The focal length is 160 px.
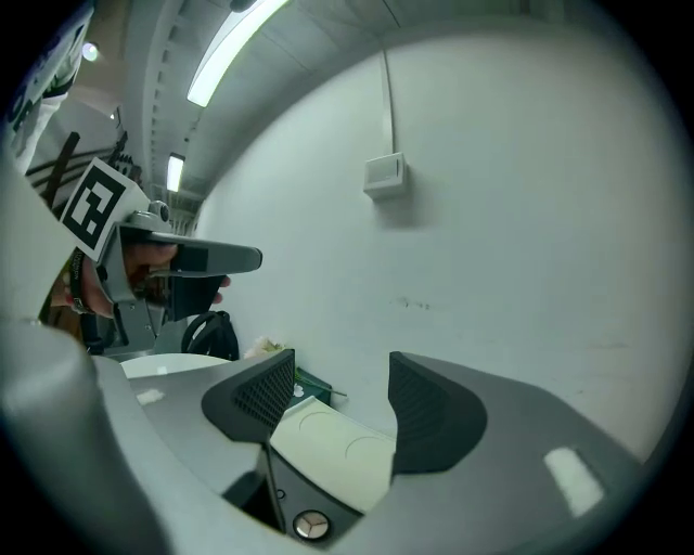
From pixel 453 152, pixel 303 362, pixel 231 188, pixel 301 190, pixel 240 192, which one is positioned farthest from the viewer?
pixel 231 188

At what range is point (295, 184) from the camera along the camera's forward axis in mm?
533

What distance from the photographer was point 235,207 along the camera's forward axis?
0.901m

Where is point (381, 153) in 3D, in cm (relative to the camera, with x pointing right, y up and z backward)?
(8.8, 29.8, -35.0)

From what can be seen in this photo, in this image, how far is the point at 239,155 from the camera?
1.165 m

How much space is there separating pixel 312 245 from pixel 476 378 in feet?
1.446

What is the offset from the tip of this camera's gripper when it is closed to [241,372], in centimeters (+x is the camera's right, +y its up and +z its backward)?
(-3.9, 0.9, 4.8)

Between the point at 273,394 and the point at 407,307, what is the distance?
271mm

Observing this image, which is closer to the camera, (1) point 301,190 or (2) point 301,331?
(2) point 301,331

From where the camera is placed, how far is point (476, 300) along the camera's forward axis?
228 mm

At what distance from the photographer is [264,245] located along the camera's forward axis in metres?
0.607

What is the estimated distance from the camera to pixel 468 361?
221 mm

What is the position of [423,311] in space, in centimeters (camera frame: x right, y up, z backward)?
(14.1, -6.9, -27.7)

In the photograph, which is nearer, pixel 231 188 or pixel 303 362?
pixel 303 362

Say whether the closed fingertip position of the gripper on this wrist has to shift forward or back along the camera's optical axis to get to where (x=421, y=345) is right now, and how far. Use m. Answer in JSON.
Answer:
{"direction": "forward", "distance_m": 0.165}

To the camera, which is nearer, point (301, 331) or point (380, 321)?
point (380, 321)

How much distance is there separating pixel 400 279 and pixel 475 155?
0.296 metres

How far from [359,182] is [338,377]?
1.590 feet

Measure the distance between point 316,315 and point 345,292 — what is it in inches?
4.40

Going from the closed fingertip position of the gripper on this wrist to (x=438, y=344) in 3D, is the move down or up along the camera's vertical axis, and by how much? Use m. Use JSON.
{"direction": "down", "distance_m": 0.072}

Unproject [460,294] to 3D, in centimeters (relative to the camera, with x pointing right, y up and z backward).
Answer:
(19.4, -3.6, -24.4)

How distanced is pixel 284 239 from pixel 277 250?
54mm

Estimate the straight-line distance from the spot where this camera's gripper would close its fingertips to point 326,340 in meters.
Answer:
0.310

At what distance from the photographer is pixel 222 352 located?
2.083 ft

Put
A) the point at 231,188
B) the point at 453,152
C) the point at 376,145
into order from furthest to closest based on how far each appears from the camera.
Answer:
the point at 231,188, the point at 376,145, the point at 453,152

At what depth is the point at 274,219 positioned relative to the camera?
0.582 metres

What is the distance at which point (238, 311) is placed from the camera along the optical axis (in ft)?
2.334
